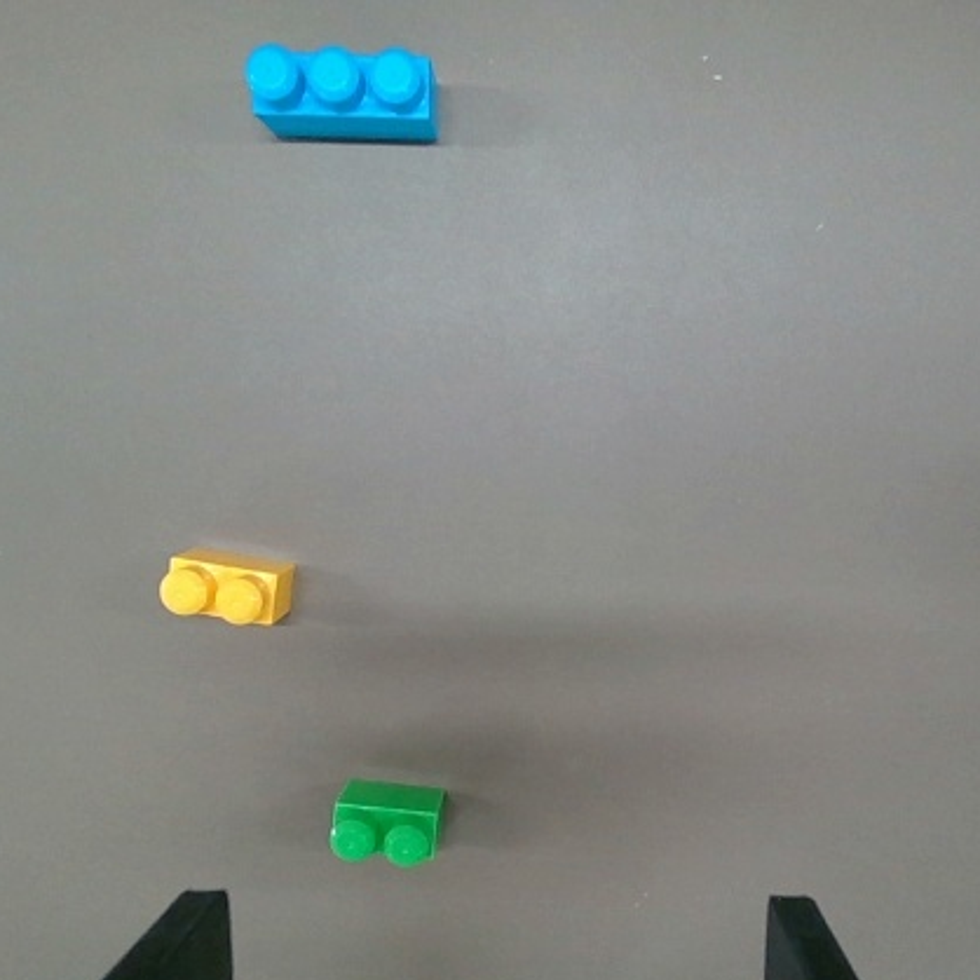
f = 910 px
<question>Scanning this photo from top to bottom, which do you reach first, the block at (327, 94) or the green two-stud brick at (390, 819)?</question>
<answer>The block</answer>
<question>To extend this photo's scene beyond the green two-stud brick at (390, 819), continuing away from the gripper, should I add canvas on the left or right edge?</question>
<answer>Left</answer>
